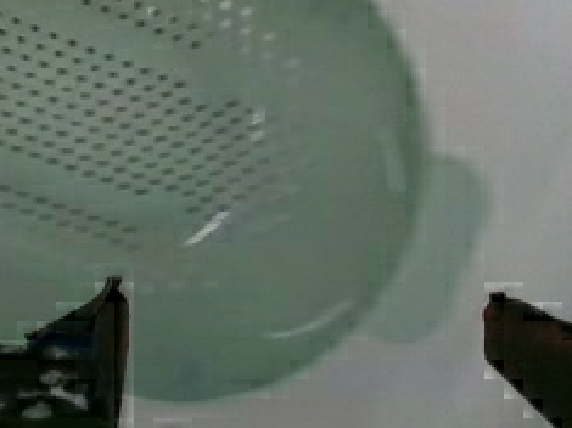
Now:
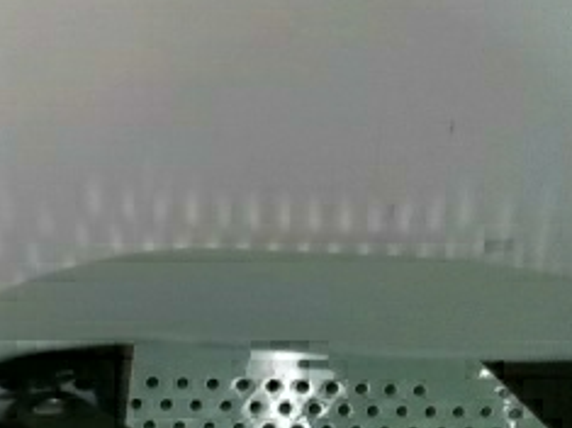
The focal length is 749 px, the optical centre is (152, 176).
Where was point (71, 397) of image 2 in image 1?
on the gripper
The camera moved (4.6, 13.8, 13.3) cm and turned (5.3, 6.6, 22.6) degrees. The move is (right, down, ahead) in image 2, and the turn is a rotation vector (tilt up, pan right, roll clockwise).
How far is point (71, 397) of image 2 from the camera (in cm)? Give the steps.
Match in image 1: it moves with the camera, so can't triangulate
Estimated depth ≈ 10.6 cm
